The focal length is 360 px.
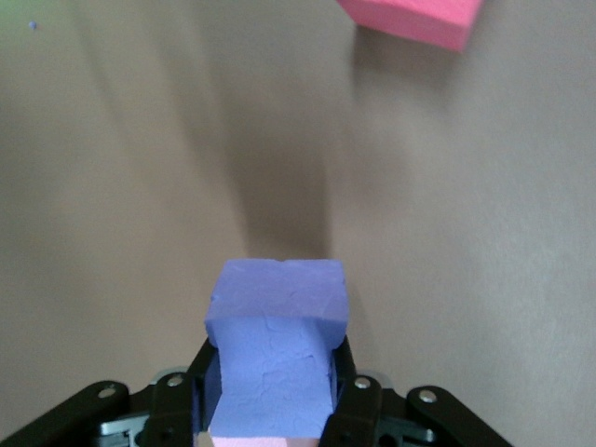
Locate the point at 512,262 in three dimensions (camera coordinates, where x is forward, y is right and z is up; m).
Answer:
(0.210, 0.124, -0.020)

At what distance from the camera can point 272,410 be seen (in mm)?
147

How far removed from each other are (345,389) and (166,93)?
23.3 cm

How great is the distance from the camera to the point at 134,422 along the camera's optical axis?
0.10 meters

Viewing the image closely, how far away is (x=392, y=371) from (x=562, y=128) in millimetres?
184

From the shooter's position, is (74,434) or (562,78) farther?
(562,78)

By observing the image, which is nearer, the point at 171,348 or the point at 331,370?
the point at 331,370

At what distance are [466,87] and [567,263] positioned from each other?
114 millimetres

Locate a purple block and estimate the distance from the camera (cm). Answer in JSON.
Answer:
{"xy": [277, 354], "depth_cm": 14.0}

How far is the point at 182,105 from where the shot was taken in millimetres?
255

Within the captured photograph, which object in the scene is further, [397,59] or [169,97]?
[169,97]

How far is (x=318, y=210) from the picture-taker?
24.2cm

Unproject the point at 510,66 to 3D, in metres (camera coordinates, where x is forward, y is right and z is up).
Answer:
(0.185, 0.109, 0.083)

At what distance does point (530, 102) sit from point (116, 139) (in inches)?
11.08

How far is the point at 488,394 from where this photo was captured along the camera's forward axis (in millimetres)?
237

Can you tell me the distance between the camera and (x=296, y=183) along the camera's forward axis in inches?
9.54

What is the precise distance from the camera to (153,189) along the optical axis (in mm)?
284

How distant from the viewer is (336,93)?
0.715ft
